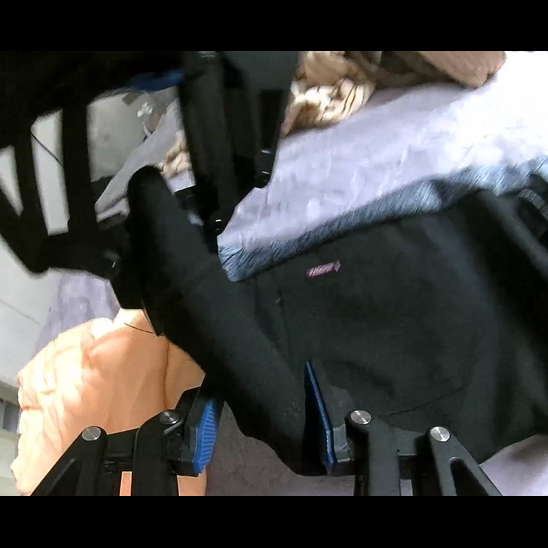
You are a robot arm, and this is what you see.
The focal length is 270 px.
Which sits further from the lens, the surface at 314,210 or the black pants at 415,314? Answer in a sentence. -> Of the black pants at 415,314 and the surface at 314,210, the camera is farther from the surface at 314,210.
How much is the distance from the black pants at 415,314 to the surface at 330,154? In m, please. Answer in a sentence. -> The surface at 330,154 lies at a distance from the black pants at 415,314 of about 0.215m.
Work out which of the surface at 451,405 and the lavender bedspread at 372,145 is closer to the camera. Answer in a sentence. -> Comparing how far the surface at 451,405 and the lavender bedspread at 372,145 are from the camera, the nearer is the surface at 451,405.
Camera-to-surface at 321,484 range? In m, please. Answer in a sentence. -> Relative to the camera, the surface at 321,484 sits at a depth of 0.111m.
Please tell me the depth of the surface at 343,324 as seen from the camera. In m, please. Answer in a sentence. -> Measured from the camera, the surface at 343,324 is 0.147m away.
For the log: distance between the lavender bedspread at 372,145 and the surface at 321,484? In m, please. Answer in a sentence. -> The lavender bedspread at 372,145 and the surface at 321,484 are 0.309m apart.
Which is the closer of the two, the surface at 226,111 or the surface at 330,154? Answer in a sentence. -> Of the surface at 330,154 and the surface at 226,111, the one nearer the lens is the surface at 226,111.
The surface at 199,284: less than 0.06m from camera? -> No.
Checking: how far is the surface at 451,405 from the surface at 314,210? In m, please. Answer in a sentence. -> The distance from the surface at 451,405 to the surface at 314,210 is 0.195m.
